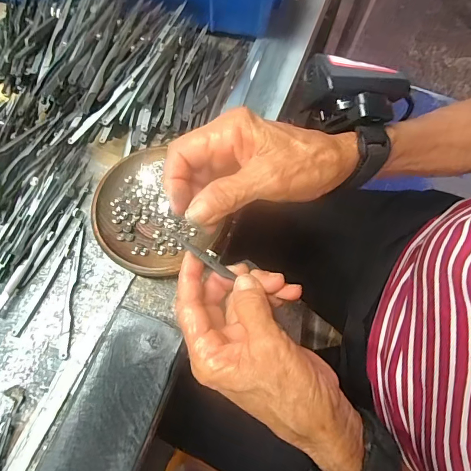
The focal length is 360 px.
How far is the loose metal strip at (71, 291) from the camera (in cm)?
29.4
